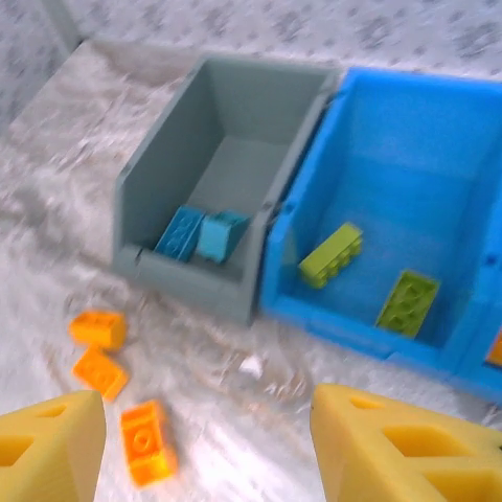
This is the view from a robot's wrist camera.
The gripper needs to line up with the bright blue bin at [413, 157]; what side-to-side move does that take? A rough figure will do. right by 222mm
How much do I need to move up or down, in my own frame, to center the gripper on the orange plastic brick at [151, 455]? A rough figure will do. down by 217mm
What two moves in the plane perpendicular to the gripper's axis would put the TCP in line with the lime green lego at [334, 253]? right by 123mm, then down by 92mm
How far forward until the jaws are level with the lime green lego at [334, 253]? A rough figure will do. roughly 273mm
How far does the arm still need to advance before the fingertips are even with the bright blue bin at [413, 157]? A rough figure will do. roughly 356mm
